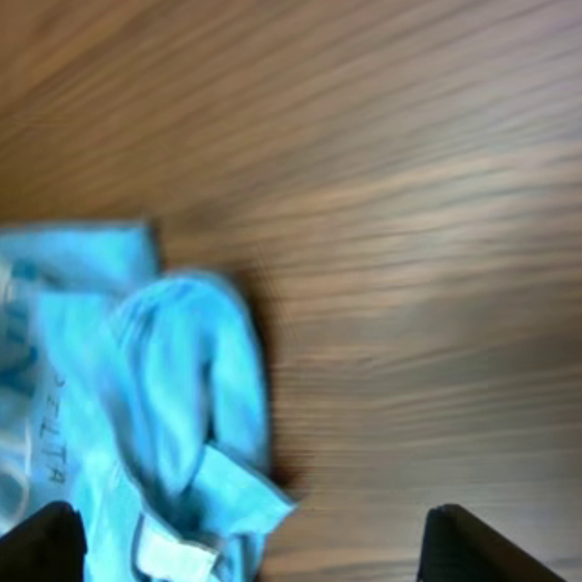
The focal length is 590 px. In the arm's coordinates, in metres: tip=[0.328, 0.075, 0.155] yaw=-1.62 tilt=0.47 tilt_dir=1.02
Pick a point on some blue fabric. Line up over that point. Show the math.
Blue fabric: pixel (85, 378)
Where the gripper would land: (415, 328)
Error right in the picture ≈ -0.149 m
Error up in the picture ≈ -0.034 m
Picture right, in the arm's axes = (cos(yaw), sin(yaw)) = (cos(-1.62), sin(-1.62)) = (-0.049, -0.999)
Picture up, in the arm's axes = (-sin(yaw), cos(yaw)) = (0.999, -0.049)
Move = error right * picture right + error up * picture up = -0.149 * (-0.049, -0.999) + (-0.034) * (0.999, -0.049) = (-0.027, 0.151) m
New position = tip + move = (0.328, 0.075) + (-0.027, 0.151) = (0.301, 0.226) m
Distance to move = sqrt((-0.027)^2 + 0.151^2) = 0.153 m
Lined up to begin with (within 0.02 m)? 0.153 >= 0.02, so no
